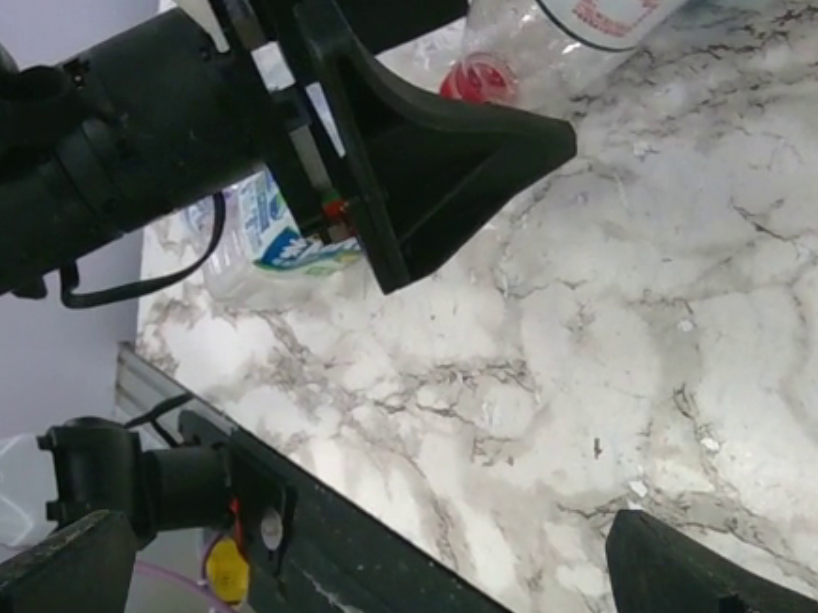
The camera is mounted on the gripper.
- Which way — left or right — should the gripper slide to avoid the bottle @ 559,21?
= left
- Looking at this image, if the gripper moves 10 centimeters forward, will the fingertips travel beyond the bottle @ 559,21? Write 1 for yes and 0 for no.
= 0
